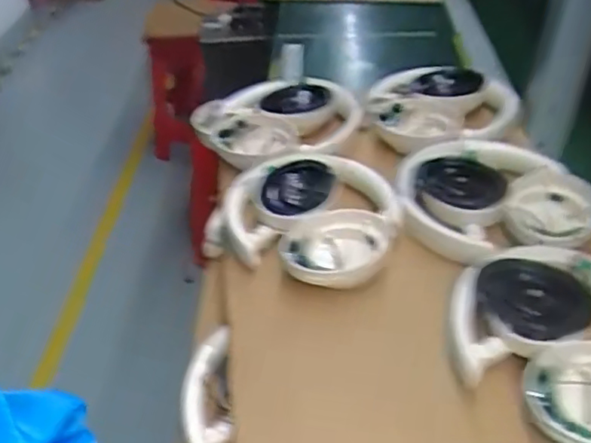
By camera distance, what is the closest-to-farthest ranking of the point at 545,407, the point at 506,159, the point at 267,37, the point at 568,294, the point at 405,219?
1. the point at 545,407
2. the point at 568,294
3. the point at 405,219
4. the point at 506,159
5. the point at 267,37

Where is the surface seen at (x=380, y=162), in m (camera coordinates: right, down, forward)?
(0.093, -0.065, 0.664)

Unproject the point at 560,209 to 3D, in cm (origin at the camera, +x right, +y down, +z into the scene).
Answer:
(25.4, -1.2, 57.7)

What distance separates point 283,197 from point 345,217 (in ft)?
0.204

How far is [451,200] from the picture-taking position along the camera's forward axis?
1.789ft

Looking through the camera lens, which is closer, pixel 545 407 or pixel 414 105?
pixel 545 407

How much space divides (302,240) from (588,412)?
0.254 metres

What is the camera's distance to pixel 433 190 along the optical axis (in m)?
0.559

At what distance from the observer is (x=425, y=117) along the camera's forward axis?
2.344 feet

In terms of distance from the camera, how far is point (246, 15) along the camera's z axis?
1.428 m

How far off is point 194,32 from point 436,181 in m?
1.219

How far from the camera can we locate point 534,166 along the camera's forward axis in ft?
1.962

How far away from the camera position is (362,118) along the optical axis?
0.708 m

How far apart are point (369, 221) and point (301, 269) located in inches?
3.60

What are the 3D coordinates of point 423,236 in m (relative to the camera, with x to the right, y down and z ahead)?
(0.110, 0.013, 0.521)

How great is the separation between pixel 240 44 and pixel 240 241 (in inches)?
39.43

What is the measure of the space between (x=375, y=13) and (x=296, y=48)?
278 mm

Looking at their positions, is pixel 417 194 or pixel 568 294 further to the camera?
pixel 417 194

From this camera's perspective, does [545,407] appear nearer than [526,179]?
Yes

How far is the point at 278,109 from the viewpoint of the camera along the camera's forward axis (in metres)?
0.712

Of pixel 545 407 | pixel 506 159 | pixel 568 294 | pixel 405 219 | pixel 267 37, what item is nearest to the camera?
pixel 545 407

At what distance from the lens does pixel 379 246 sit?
1.762 feet

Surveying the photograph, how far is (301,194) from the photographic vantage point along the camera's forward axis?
56.2 cm
